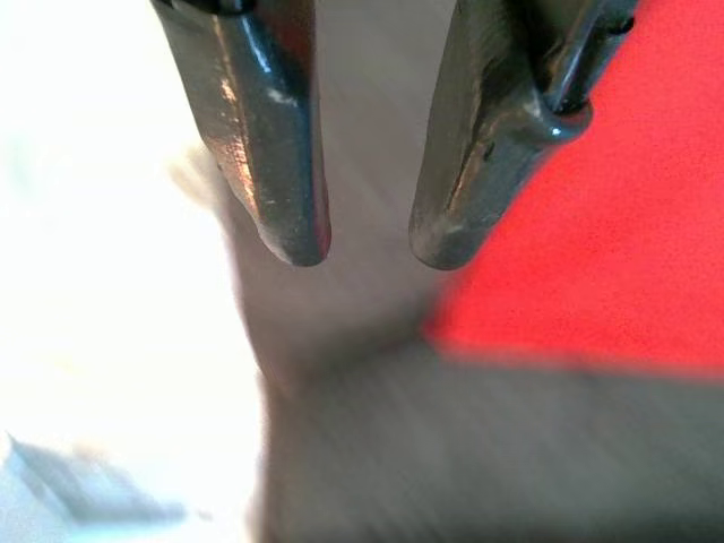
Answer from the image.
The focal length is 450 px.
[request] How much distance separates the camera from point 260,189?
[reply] I'd say 0.066 metres.
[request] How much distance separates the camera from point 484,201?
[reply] I'd say 0.069 metres.
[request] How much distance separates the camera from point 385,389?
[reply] I'd say 0.452 metres.
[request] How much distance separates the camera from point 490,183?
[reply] I'd say 0.066 metres.
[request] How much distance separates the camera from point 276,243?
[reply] I'd say 0.084 metres.
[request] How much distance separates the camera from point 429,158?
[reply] I'd say 0.083 metres.
